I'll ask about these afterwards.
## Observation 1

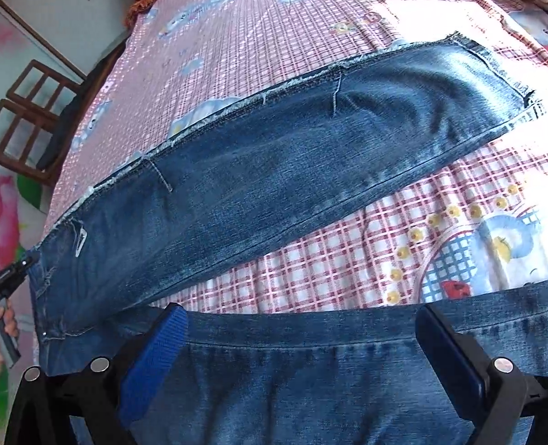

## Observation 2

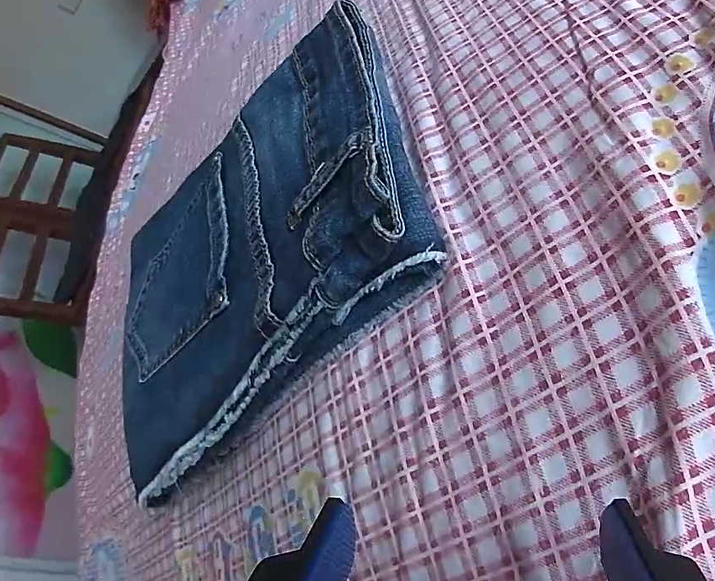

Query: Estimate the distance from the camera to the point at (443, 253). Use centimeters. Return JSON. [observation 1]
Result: {"estimate_cm": 15.9}
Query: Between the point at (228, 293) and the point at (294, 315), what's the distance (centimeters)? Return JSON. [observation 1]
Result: {"estimate_cm": 6.3}
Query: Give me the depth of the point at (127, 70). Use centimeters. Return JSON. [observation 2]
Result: {"estimate_cm": 186.2}
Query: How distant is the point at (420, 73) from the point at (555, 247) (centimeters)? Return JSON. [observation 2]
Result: {"estimate_cm": 14.7}
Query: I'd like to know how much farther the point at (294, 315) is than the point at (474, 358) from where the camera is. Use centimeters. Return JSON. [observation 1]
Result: {"estimate_cm": 12.3}
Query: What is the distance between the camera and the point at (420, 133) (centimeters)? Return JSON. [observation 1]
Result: {"estimate_cm": 19.2}
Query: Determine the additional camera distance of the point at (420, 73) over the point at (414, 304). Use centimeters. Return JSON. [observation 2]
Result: {"estimate_cm": 5.9}
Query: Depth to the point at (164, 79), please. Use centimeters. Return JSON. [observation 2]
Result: {"estimate_cm": 95.3}
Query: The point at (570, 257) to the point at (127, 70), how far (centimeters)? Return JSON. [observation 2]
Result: {"estimate_cm": 220.1}
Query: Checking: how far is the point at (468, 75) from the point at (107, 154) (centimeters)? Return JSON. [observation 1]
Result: {"estimate_cm": 56.8}
